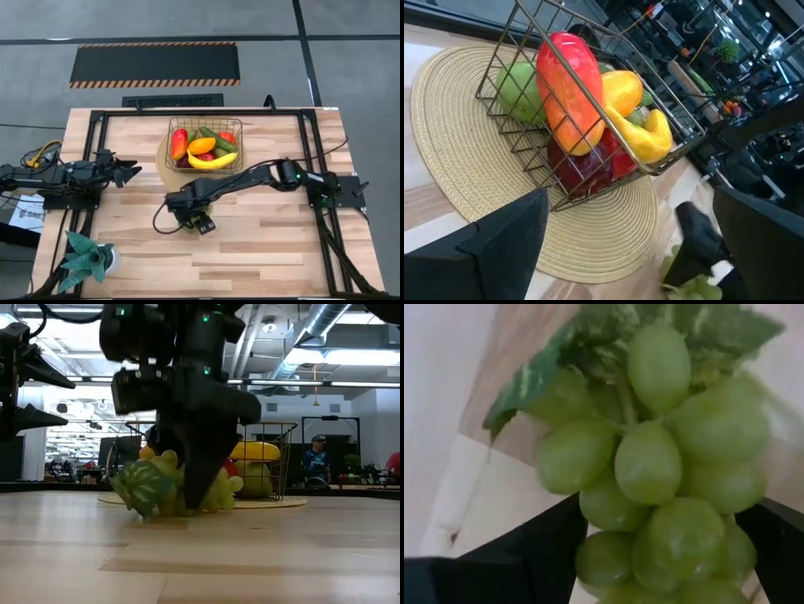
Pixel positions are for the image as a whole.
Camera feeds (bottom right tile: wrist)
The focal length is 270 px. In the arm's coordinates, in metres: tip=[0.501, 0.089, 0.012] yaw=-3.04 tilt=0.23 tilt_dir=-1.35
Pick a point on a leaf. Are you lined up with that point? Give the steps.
Leaf: at (538, 377)
Going straight down, the gripper lands at: (662, 501)
Gap right in the picture ~ -0.040 m
Gap up in the picture ~ 0.045 m
Picture right, in the arm's axes = (cos(yaw), sin(yaw)) = (cos(-3.04), sin(-3.04)) = (-0.995, -0.101)
Picture up, in the arm's axes = (-sin(yaw), cos(yaw)) = (0.101, -0.995)
Move = gap right * picture right + gap up * picture up = -0.040 * (-0.995, -0.101) + 0.045 * (0.101, -0.995) = (0.044, -0.041) m
New position = tip + move = (0.501, 0.089) + (0.044, -0.041) = (0.545, 0.048) m
Length of the move = sqrt(0.044**2 + (-0.041)**2) = 0.060 m
Lined up (within 0.02 m)? 0.060 >= 0.02, so no
